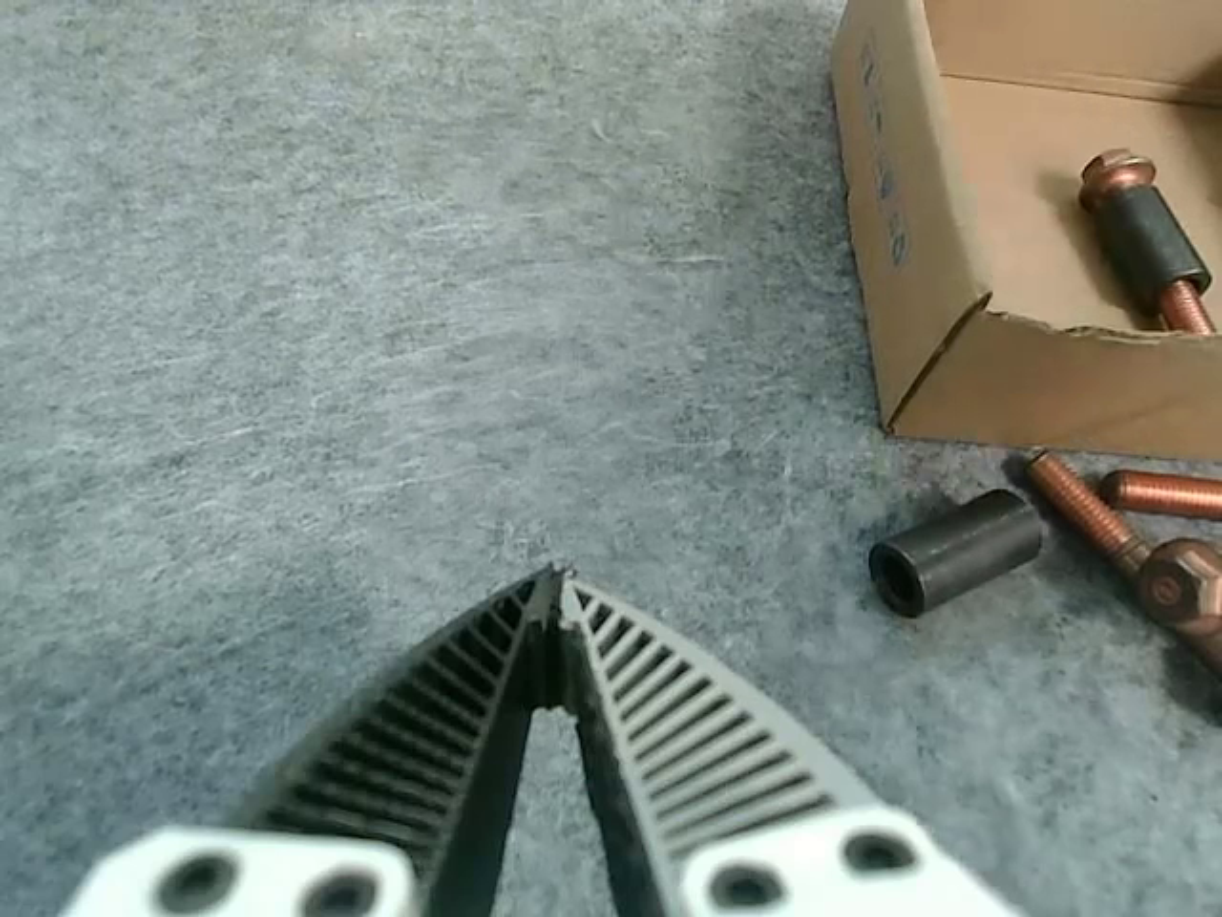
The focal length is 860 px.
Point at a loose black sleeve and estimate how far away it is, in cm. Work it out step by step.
Position in the image: (955, 551)
Edges: (878, 589), (1037, 510)
Span in the image = √((1037 - 878)² + (589 - 510)²) = 178 px
True span ≈ 3.9 cm
Depth = focal length × true span / span in the image = 860 × 3.9 / 178 = 18.8 cm
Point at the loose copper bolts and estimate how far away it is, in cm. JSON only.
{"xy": [1085, 507], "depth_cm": 20.3}
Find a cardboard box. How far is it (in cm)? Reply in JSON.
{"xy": [900, 249], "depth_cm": 21.5}
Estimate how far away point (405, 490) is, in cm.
20.0
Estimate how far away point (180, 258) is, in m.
0.232
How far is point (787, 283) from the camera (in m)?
0.242
